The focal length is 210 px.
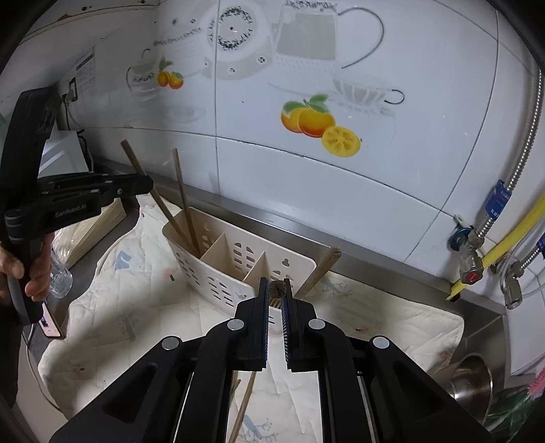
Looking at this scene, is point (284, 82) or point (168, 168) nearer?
point (284, 82)

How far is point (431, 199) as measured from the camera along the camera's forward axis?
205mm

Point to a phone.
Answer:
(49, 322)

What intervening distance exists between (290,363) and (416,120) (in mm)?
240

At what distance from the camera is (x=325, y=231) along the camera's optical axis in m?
0.316

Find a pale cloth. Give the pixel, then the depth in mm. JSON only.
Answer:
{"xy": [136, 307], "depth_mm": 305}

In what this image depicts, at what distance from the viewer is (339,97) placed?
18.4 cm

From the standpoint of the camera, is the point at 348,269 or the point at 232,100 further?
the point at 348,269

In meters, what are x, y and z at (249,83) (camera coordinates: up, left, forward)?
(0.182, 0.027, 0.209)

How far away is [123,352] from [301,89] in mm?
461

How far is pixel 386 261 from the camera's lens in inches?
11.26

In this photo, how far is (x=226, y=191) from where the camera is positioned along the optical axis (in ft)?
1.145

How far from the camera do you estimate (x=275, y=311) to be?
23.3 cm

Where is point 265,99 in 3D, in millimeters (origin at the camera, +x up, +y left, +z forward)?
(160, 8, 218)

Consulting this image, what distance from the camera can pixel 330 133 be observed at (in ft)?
0.710

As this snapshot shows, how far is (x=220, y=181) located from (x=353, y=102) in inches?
9.51

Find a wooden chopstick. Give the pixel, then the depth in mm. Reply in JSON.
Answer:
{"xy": [277, 290], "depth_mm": 128}

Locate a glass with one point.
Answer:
(61, 278)

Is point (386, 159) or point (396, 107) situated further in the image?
point (386, 159)

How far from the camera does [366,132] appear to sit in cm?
19.7

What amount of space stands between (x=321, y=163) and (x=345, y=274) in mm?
178

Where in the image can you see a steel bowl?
(473, 382)

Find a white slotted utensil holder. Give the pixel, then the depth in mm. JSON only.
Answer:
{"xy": [238, 259], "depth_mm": 305}
